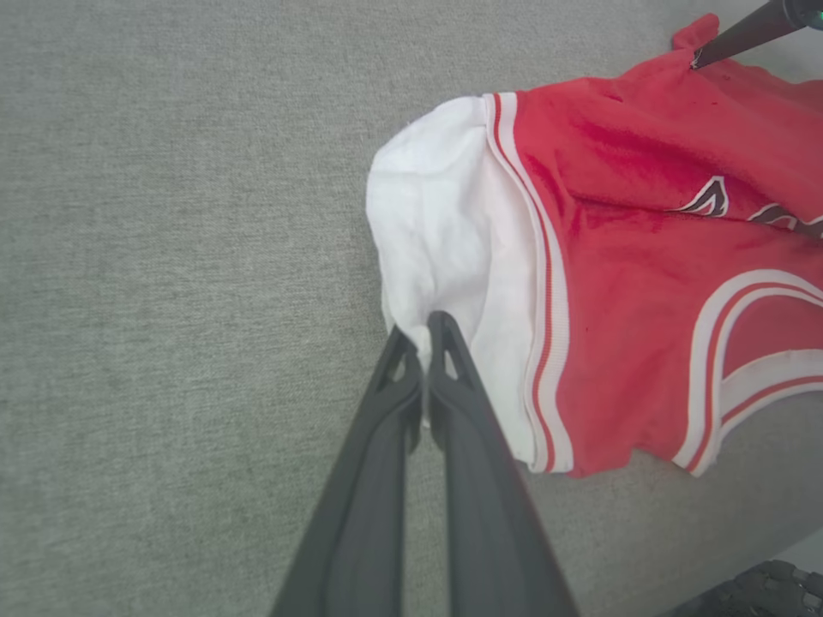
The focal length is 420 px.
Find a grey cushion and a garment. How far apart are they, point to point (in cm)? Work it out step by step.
Grey cushion: pixel (141, 332), depth ~ 14.0 cm
Garment: pixel (591, 204), depth ~ 20.2 cm
Offset across the image ~ 18.2 cm
Depth offset = 20.2 - 14.0 = 6.2 cm
Total distance = sqrt(offset across the image**2 + depth offset**2) = sqrt(18.2**2 + 6.2**2) = 19.2 cm
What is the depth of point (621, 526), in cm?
16.7
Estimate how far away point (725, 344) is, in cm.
19.3
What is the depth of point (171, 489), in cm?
12.8
